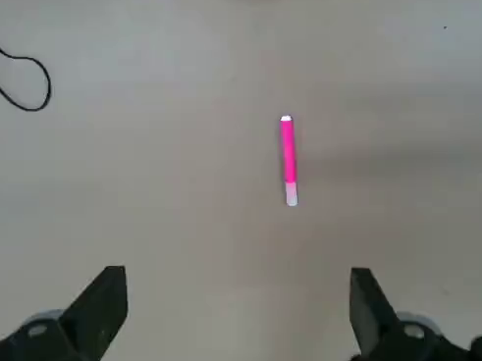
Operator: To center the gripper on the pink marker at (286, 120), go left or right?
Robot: right
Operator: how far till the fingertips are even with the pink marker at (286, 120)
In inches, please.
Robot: 15.6
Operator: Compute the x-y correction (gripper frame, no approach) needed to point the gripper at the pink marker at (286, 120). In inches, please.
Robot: 1.5 to the right, 1.7 up
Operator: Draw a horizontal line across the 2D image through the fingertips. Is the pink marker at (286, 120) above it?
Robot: yes
